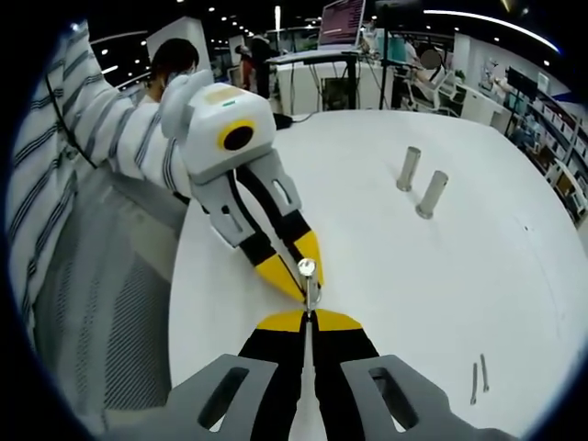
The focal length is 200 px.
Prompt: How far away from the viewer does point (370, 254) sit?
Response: Approx. 19.8 centimeters

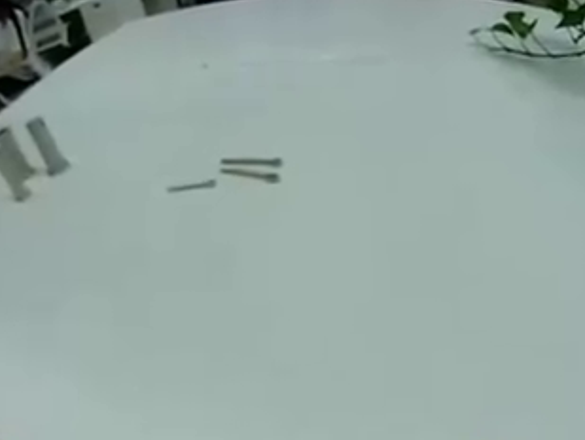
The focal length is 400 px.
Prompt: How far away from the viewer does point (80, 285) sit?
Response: Approx. 24.8 centimeters

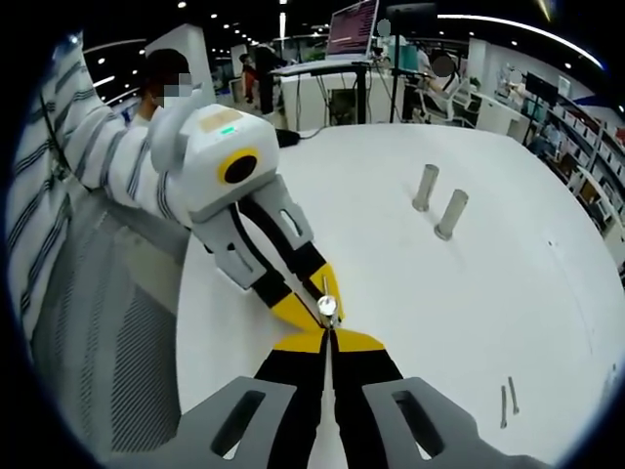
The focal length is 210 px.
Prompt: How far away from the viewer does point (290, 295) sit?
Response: Approx. 14.1 centimeters

